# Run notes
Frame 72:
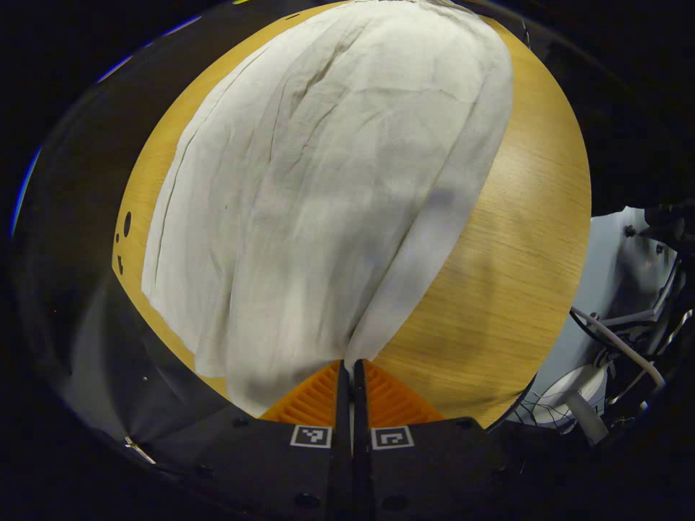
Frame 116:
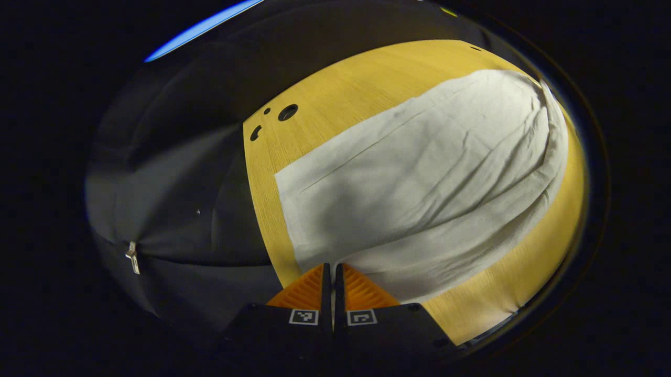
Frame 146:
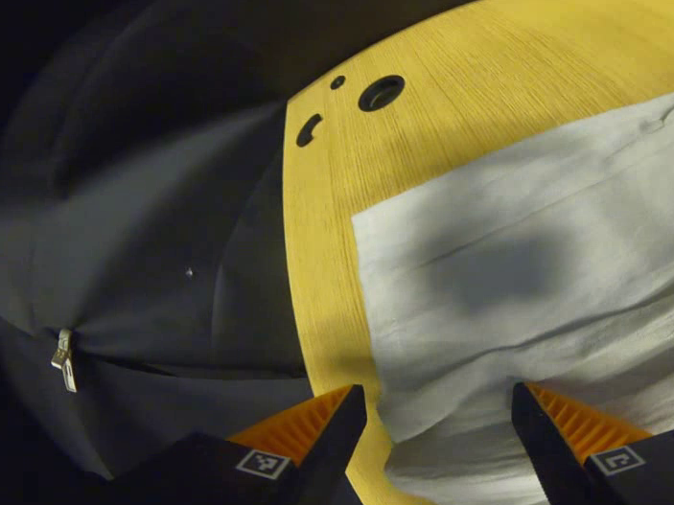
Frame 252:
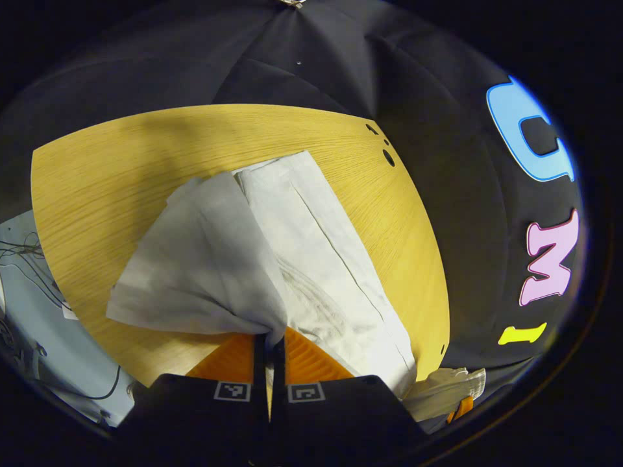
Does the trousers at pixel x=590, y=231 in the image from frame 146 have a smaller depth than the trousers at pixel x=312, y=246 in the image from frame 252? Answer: yes
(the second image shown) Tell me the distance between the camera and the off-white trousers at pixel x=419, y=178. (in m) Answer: 0.177
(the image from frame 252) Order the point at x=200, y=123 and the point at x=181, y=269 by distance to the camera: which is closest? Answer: point at x=181, y=269
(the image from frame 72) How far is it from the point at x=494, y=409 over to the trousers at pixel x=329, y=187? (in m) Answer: 0.219
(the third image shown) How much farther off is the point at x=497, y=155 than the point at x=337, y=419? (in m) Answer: 0.055
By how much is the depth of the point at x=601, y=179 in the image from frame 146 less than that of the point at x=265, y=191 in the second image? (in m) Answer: 0.153
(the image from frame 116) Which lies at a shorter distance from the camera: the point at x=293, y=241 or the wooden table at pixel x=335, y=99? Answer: point at x=293, y=241
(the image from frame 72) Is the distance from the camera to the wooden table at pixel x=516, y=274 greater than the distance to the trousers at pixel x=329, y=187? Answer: no
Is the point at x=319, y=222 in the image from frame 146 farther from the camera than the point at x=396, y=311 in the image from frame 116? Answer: yes
